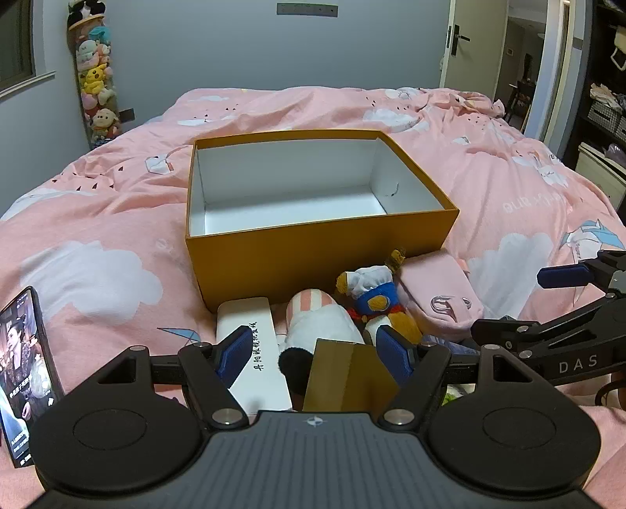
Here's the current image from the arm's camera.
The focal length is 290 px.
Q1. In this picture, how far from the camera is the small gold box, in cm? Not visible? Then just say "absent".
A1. 17.0 centimetres

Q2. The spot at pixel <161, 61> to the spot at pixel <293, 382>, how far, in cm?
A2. 210.8 centimetres

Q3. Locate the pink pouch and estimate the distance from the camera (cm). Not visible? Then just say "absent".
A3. <438, 301>, 26.8 centimetres

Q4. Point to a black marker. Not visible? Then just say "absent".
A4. absent

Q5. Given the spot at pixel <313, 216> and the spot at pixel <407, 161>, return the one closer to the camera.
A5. the spot at pixel <407, 161>

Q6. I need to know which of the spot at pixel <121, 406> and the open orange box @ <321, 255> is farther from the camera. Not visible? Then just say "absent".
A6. the open orange box @ <321, 255>

